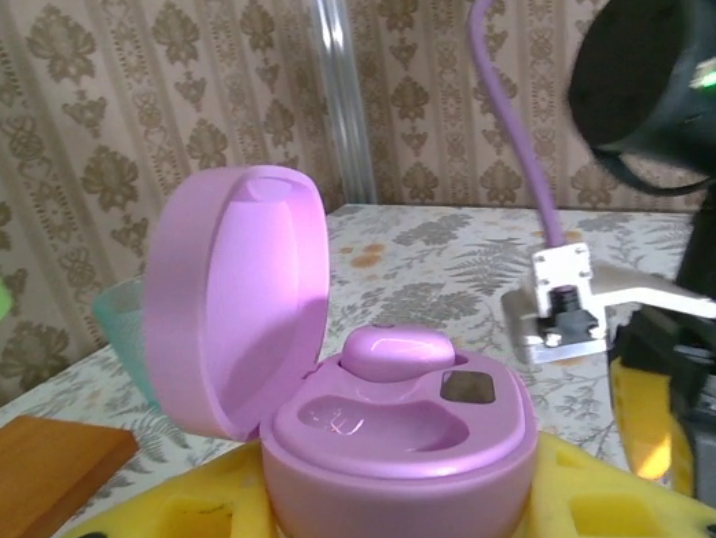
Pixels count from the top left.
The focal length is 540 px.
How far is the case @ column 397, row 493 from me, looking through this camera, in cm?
6.5 centimetres

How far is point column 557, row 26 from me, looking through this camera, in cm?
69.0 centimetres

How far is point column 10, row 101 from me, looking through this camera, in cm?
51.3 centimetres

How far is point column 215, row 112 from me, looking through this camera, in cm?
70.8 centimetres

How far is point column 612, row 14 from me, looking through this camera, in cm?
18.5 centimetres

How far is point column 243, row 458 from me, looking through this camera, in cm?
8.4 centimetres

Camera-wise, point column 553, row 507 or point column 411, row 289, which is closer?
point column 553, row 507

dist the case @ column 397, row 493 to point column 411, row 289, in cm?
52.1 centimetres

